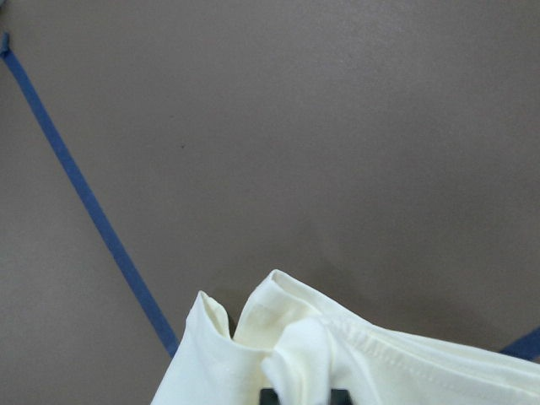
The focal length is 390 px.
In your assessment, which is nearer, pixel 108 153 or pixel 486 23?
pixel 486 23

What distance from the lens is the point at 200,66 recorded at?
0.24 meters

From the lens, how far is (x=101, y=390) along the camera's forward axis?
24.2 centimetres

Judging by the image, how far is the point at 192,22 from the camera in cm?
24.1

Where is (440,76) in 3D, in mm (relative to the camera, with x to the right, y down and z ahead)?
(83, -61, 191)

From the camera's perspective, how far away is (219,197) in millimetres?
226

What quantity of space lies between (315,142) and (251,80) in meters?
0.05

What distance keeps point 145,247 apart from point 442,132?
17.9 cm

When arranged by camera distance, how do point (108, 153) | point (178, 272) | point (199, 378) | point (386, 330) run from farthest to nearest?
point (108, 153) > point (178, 272) > point (199, 378) > point (386, 330)

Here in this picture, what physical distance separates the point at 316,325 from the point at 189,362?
0.243 feet

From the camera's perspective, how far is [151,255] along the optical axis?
0.24 m

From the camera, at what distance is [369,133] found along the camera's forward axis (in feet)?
0.66

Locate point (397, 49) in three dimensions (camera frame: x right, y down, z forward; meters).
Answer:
(0.065, -0.078, 0.199)

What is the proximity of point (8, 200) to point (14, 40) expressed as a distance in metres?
0.12

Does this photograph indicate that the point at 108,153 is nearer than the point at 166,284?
No

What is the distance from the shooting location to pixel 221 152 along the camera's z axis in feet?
0.75

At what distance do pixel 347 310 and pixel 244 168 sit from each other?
95 mm

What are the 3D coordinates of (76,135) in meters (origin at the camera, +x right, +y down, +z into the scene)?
(-0.132, -0.045, 0.265)

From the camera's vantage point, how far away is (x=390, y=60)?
200 millimetres

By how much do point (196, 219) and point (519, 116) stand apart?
174 millimetres

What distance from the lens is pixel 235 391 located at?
18.0 cm

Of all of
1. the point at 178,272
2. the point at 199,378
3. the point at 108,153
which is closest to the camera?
the point at 199,378
